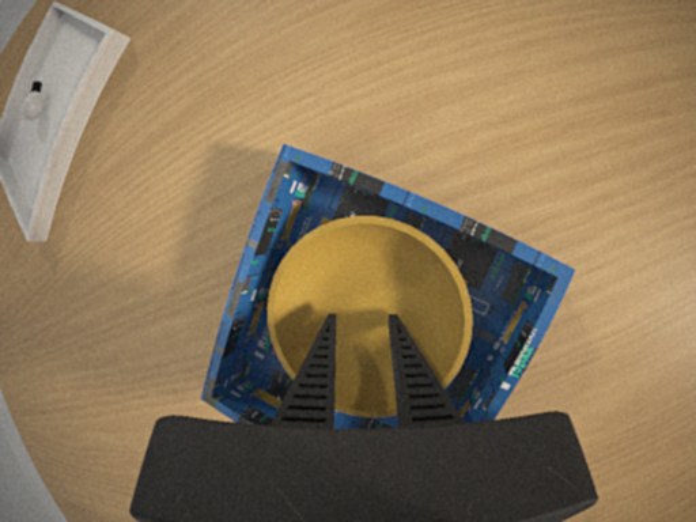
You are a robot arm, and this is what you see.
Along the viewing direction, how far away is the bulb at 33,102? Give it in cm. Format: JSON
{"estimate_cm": 20.5}
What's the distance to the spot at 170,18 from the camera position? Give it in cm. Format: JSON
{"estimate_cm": 18.0}
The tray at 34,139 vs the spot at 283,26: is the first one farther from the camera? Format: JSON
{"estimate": true}
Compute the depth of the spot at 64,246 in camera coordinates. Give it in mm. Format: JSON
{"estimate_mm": 224}
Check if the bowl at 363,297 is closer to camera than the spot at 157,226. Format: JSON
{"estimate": true}
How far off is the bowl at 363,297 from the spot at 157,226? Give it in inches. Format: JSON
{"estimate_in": 5.4}
